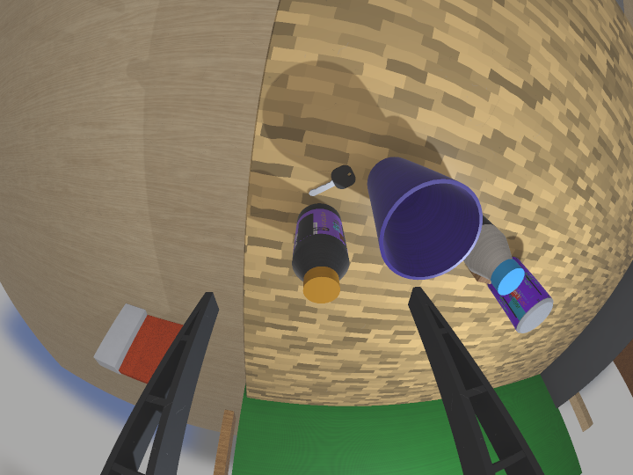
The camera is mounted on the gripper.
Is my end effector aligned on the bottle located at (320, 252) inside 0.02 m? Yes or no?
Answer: No.
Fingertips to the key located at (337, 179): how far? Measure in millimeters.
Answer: 176 mm.
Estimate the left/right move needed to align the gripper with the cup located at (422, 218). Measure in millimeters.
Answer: 115 mm to the right.
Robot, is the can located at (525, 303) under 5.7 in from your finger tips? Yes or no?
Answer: No.
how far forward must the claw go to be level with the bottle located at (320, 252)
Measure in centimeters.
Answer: 9.0 cm.
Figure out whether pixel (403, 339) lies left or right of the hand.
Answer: Right.
